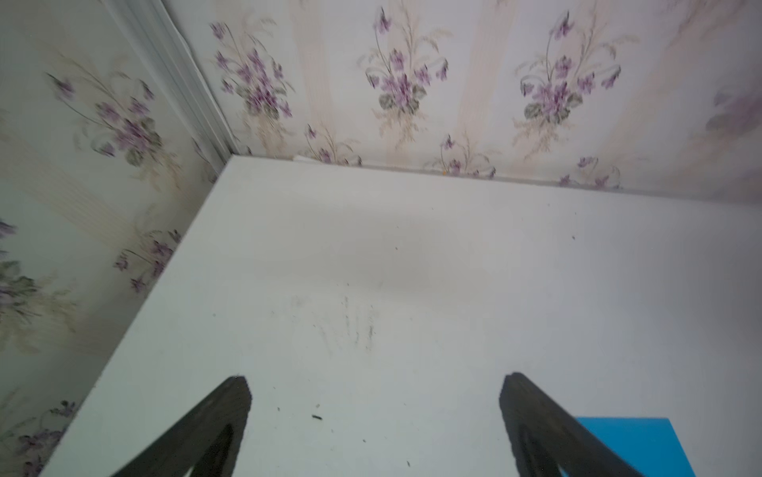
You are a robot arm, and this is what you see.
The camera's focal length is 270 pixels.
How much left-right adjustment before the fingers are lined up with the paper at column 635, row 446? right by 24.7 centimetres
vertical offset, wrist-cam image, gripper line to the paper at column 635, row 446 down by 19.4 centimetres
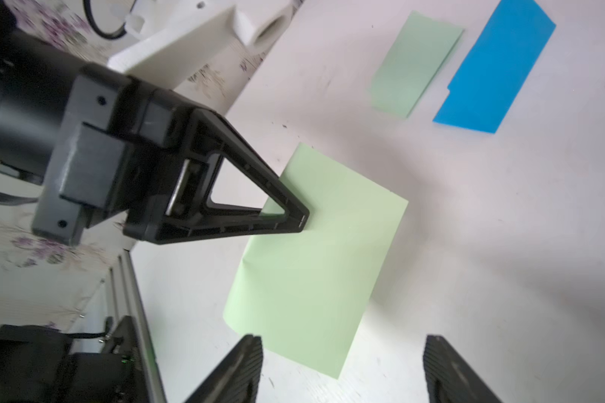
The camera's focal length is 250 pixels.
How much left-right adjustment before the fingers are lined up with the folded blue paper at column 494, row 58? right by 13.5 centimetres
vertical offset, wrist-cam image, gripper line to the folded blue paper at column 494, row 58 up by 9.6 centimetres
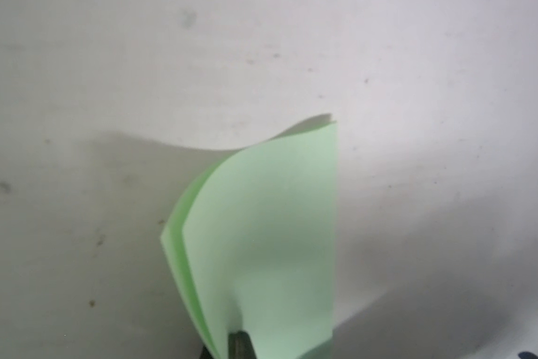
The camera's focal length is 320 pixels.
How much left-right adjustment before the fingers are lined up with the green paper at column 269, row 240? right by 1.1 centimetres
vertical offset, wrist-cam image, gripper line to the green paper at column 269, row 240 up by 3.0 centimetres
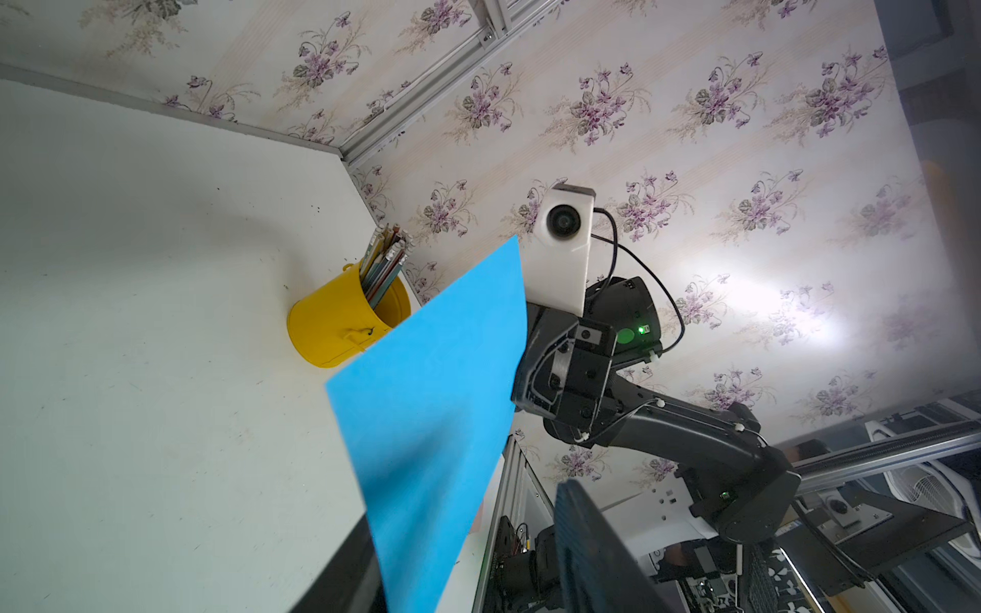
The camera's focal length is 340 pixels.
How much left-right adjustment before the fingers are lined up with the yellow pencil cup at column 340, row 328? left by 16.5 centimetres
